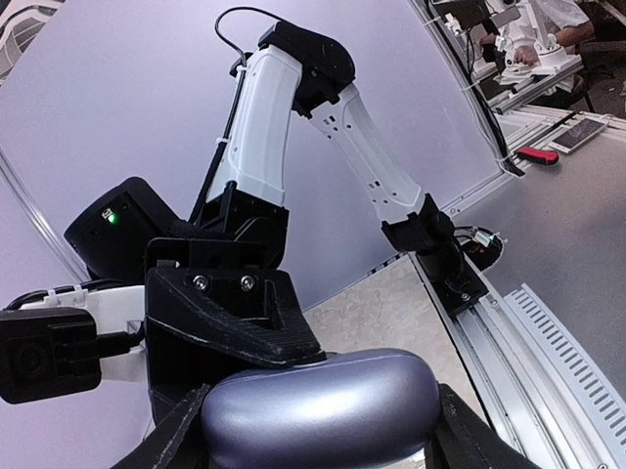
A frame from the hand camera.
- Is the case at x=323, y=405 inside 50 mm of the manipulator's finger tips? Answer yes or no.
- Yes.
